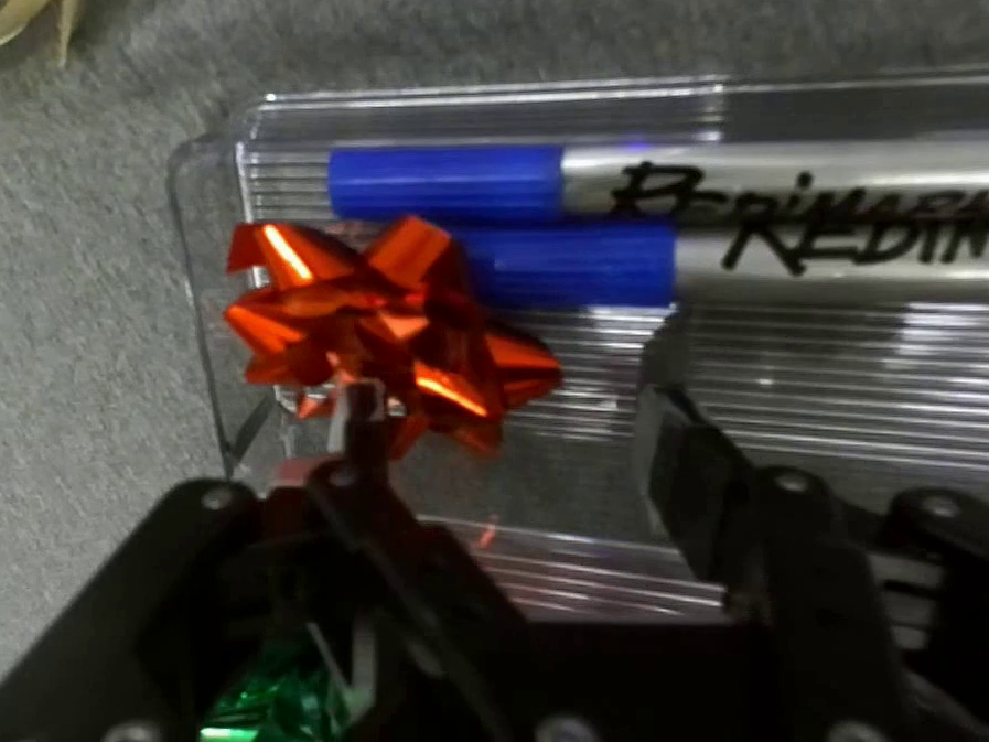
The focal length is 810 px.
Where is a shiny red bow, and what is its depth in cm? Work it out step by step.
Position in the image: (354, 315)
Endpoints: (388, 228), (397, 456)
Size in pixels = sqrt((397 - 388)**2 + (456 - 228)**2) = 228 px
True size ~ 4.3 cm
Distance = focal length * true size / size in pixels = 810 * 4.3 / 228 = 15.3 cm
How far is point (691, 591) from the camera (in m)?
0.182
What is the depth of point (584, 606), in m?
0.190
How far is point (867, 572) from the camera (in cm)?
9.5
